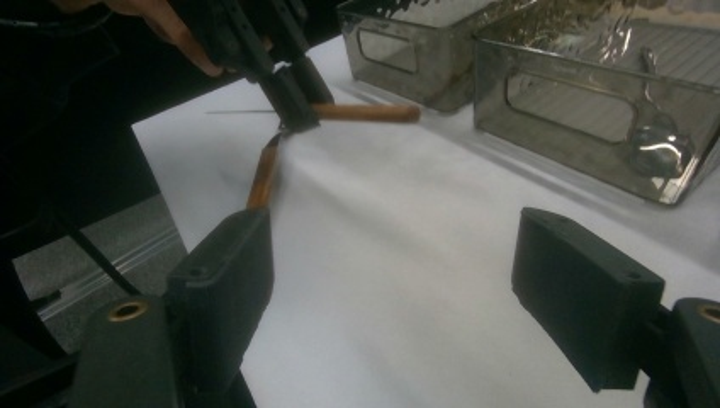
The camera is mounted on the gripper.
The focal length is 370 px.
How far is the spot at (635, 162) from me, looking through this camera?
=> roughly 21.2 cm
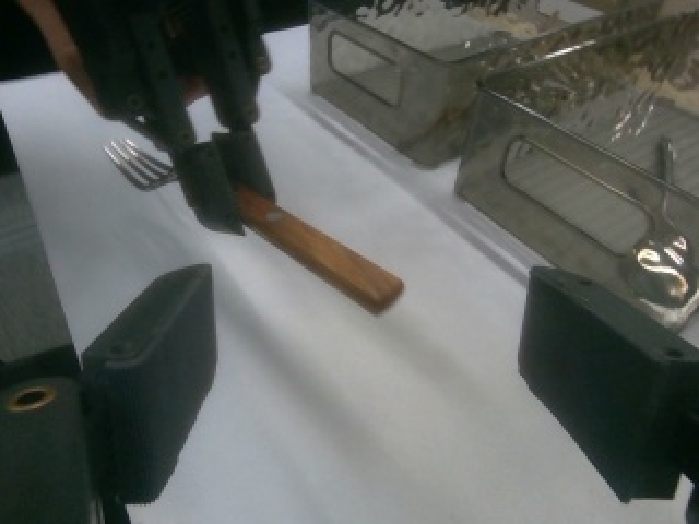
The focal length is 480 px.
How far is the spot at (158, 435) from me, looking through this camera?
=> roughly 6.7 cm
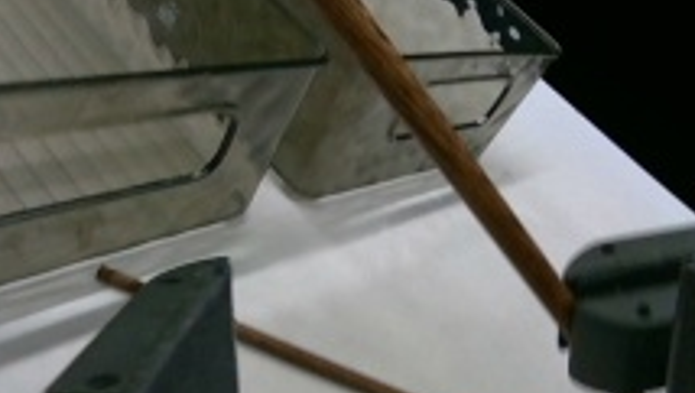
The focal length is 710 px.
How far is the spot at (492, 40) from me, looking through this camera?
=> roughly 39.3 cm
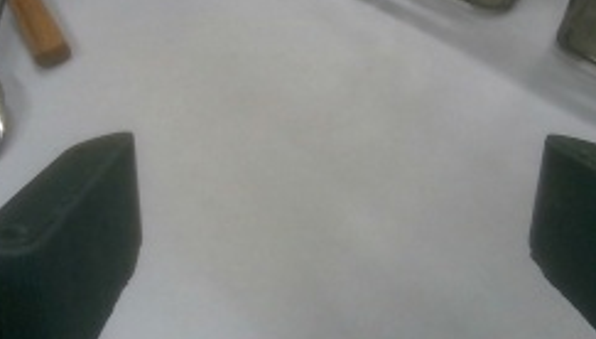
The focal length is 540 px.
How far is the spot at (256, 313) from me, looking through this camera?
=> roughly 17.3 cm
